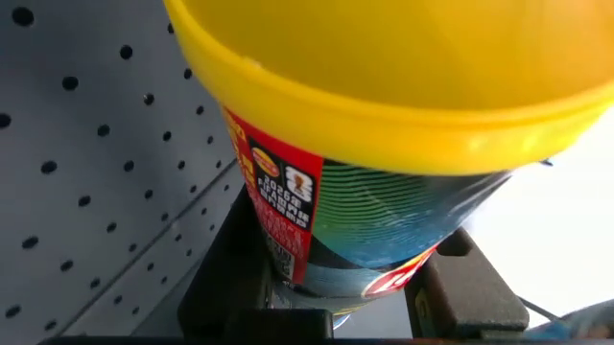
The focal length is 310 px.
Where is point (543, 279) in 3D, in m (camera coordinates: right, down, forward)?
(0.186, 0.081, 0.249)

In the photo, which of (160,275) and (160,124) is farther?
(160,275)

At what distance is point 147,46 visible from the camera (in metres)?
0.143

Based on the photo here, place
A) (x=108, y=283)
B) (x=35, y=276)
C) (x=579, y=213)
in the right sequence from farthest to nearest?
(x=579, y=213) > (x=108, y=283) > (x=35, y=276)

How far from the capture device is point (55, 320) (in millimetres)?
159

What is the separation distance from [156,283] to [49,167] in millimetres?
114

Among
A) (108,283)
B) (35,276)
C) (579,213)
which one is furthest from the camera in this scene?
(579,213)

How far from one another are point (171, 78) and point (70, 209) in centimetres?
7.6

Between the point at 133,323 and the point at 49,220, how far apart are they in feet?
0.352

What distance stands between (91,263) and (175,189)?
57 mm

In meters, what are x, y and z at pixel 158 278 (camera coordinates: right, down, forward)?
(-0.098, 0.069, 0.214)

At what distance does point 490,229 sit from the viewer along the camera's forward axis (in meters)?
0.278

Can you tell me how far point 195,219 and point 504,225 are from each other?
25.8 centimetres

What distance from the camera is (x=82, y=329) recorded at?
0.574 feet

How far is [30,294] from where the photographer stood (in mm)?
142

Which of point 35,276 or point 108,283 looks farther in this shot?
point 108,283

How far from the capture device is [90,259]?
162mm

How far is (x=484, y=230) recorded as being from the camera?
0.278 meters

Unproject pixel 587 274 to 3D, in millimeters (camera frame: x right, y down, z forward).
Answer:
(222, 78, 252)

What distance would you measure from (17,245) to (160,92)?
0.286 feet

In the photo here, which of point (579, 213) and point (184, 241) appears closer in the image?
point (184, 241)

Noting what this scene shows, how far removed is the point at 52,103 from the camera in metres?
0.118

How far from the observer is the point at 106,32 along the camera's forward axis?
0.125 metres
